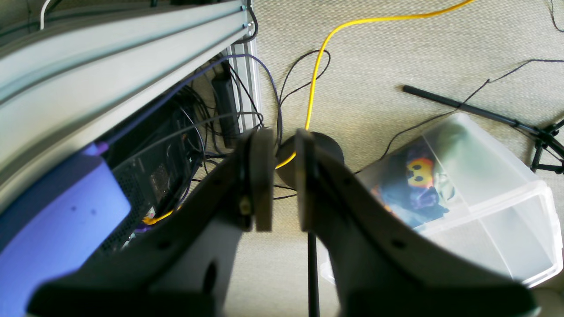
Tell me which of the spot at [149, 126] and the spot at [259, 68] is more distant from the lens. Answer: The spot at [259, 68]
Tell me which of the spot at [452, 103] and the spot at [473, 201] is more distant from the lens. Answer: The spot at [452, 103]
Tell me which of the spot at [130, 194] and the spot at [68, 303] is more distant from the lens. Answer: The spot at [130, 194]
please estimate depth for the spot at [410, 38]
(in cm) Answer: 55.9 cm
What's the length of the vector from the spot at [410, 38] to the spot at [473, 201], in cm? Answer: 38.4 cm
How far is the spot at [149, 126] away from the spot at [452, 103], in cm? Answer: 75.0 cm
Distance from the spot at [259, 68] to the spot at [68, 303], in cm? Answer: 63.2 cm
